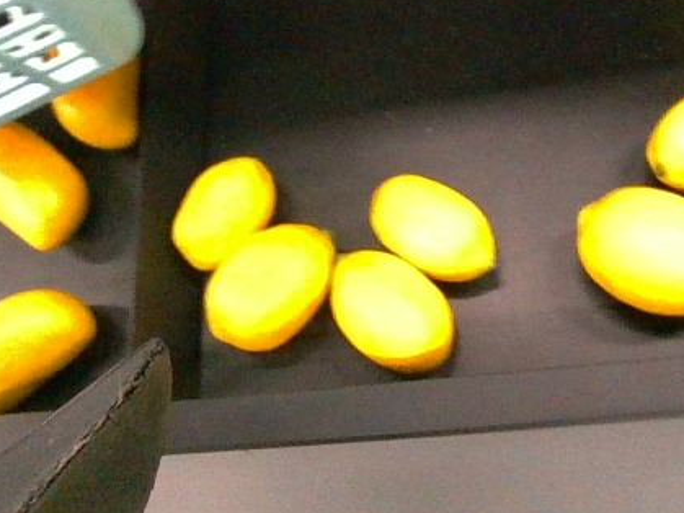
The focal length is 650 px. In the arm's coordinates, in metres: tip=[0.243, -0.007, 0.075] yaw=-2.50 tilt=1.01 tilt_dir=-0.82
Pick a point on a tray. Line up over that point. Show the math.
Tray: at (498, 49)
Going straight down, the gripper lands at: (482, 503)
Gap right in the image ≈ 0.030 m
Gap up in the image ≈ 0.302 m
Image right, in the arm's axes = (cos(yaw), sin(yaw)) = (cos(-2.50), sin(-2.50)) = (-0.801, -0.598)
Image up, in the arm's axes = (-sin(yaw), cos(yaw)) = (0.598, -0.801)
Move = gap right × image right + gap up × image up = 0.030 × (-0.801, -0.598) + 0.302 × (0.598, -0.801) = (0.157, -0.260) m
Target = tip + move = (0.243, -0.007) + (0.157, -0.260) = (0.400, -0.267) m
Distance to move = √(0.157² + (-0.260)²) = 0.304 m
Lined up before the move (within 0.02 m)? 0.304 ≥ 0.02, so no
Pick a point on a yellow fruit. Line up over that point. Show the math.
Yellow fruit: at (653, 247)
Going straight down, the gripper lands at: (482, 503)
Gap right in the image ≈ 0.099 m
Gap up in the image ≈ 0.121 m
Image right, in the arm's axes = (cos(yaw), sin(yaw)) = (cos(-2.50), sin(-2.50)) = (-0.801, -0.598)
Image up, in the arm's axes = (-sin(yaw), cos(yaw)) = (0.598, -0.801)
Move = gap right × image right + gap up × image up = 0.099 × (-0.801, -0.598) + 0.121 × (0.598, -0.801) = (-0.007, -0.156) m
Target = tip + move = (0.243, -0.007) + (-0.007, -0.156) = (0.236, -0.163) m
Distance to move = √((-0.007)² + (-0.156)²) = 0.156 m
Lined up before the move (within 0.02 m)? 0.156 ≥ 0.02, so no
